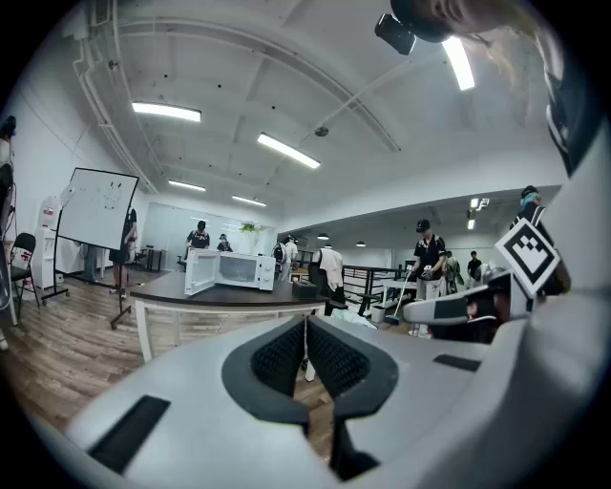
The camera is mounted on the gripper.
Give an estimate of the distance between the microwave @ [226, 269] and the spot at [373, 194]. In feet, please. Return JSON. Answer: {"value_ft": 11}
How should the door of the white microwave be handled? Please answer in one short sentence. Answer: Push the door gently by its outer edge, without straining the hinge.
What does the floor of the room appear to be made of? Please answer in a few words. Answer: Wood or wood-look planks
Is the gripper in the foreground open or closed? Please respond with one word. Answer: Closed
For this image, determine the depth of the microwave @ [226, 269]. In feet, please. Return JSON. Answer: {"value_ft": 3}
